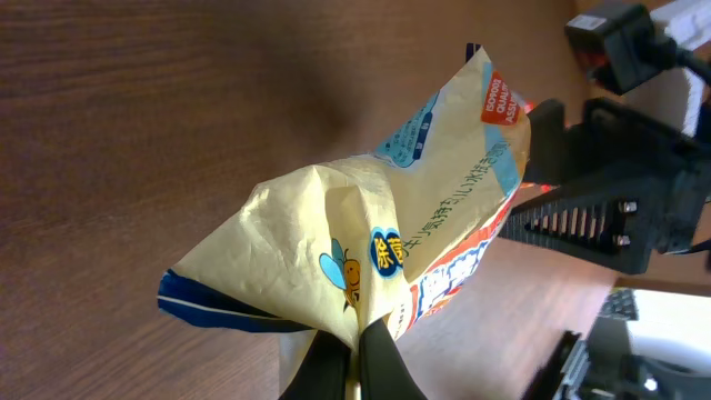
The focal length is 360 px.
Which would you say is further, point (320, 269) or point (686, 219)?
point (686, 219)

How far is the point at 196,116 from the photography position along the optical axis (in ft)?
0.762

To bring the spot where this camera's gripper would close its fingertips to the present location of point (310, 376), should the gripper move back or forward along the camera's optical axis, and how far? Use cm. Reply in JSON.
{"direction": "back", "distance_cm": 3.1}

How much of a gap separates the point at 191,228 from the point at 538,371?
519 millimetres

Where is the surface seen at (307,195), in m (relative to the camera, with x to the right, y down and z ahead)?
(-0.013, -0.002, 0.098)

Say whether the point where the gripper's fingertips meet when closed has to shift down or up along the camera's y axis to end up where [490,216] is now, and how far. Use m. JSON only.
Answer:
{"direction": "up", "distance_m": 0.028}

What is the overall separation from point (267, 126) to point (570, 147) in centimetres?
22.1

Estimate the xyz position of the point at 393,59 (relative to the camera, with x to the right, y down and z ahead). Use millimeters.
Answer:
(37, -140, 357)

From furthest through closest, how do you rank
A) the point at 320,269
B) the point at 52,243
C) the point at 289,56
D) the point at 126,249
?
1. the point at 289,56
2. the point at 126,249
3. the point at 52,243
4. the point at 320,269

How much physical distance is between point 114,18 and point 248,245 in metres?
0.201

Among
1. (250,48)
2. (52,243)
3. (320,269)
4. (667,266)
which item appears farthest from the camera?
(667,266)

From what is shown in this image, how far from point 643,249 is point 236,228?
8.35 inches

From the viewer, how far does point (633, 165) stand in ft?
0.606

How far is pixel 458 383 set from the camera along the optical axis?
15.44 inches

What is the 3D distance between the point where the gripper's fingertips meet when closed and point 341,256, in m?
0.019

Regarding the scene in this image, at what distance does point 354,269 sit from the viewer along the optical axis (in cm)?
9.6

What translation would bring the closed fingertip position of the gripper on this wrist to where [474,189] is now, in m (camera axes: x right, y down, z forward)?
(0.046, -0.038, 0.042)

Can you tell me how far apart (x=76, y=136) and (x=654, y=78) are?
0.314m

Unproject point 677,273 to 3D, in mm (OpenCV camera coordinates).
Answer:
(648, 148, 720)

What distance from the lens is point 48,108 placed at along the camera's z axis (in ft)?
0.605

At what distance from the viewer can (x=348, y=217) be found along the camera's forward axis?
4.10 inches

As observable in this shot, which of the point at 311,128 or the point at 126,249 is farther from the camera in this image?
the point at 311,128

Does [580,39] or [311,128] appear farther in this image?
[311,128]

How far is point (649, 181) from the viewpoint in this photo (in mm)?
175

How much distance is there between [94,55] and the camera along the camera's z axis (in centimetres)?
19.8

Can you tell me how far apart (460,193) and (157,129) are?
183 mm

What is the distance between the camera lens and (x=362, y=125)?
0.325 meters
